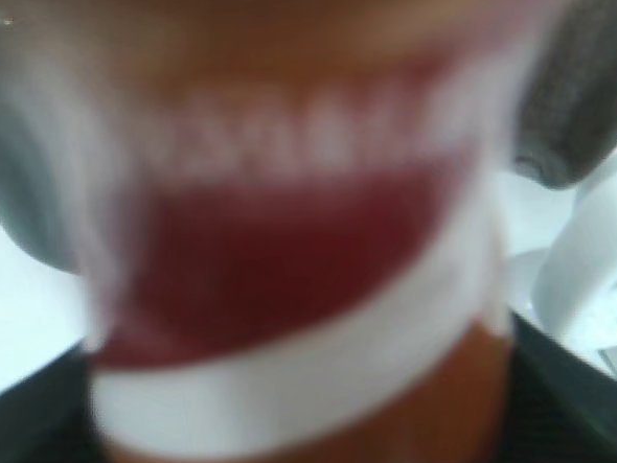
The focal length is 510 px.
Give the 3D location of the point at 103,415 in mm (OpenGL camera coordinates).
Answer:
(-29, -26, -74)

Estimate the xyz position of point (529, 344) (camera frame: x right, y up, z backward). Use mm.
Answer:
(38, -19, -89)

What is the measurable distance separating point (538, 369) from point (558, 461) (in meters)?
0.022

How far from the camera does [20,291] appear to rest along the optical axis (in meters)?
0.143

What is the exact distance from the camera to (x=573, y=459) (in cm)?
5.8

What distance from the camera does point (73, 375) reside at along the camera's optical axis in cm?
8.2

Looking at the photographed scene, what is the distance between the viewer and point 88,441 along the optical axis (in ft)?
0.222

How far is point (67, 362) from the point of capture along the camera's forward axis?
0.086m

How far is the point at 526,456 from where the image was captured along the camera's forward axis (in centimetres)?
6.9

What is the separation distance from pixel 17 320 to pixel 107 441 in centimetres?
8.0

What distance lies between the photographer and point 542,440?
0.212ft

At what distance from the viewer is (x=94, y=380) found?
0.081 metres

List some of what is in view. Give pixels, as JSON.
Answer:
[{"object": "bottle", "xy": [293, 245]}]
